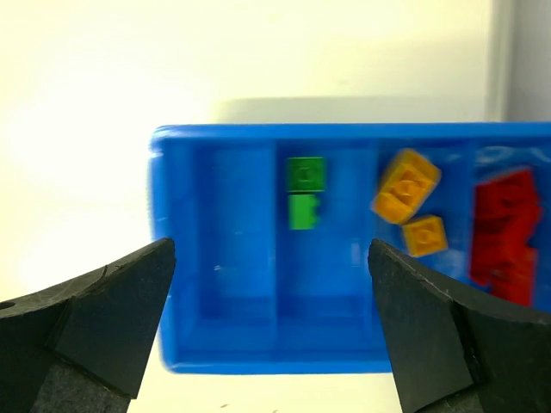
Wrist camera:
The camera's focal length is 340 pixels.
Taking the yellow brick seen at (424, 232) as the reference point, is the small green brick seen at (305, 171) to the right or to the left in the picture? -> left
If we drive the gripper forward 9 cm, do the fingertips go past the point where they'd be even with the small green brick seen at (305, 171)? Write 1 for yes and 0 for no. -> 0
